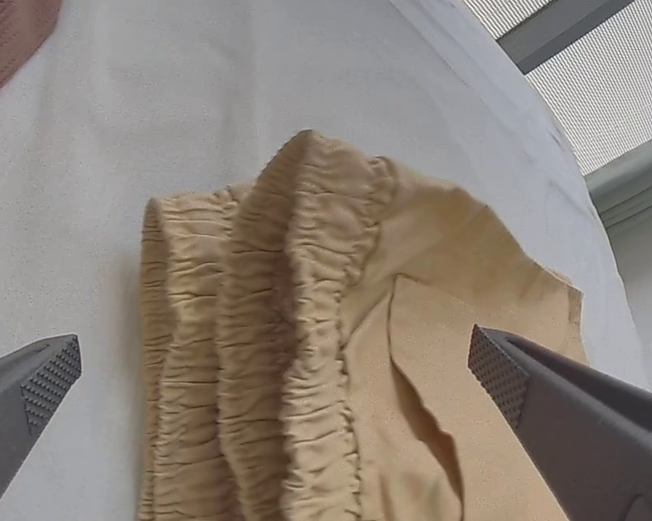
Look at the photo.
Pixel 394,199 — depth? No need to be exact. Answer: approximately 0.12 metres
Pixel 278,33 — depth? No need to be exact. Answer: approximately 0.24 metres
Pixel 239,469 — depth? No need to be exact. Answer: approximately 0.10 metres
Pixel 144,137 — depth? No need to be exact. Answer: approximately 0.15 metres
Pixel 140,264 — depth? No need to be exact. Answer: approximately 0.14 metres
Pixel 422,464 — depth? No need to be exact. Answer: approximately 0.13 metres
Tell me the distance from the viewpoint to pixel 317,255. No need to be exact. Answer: approximately 0.11 metres
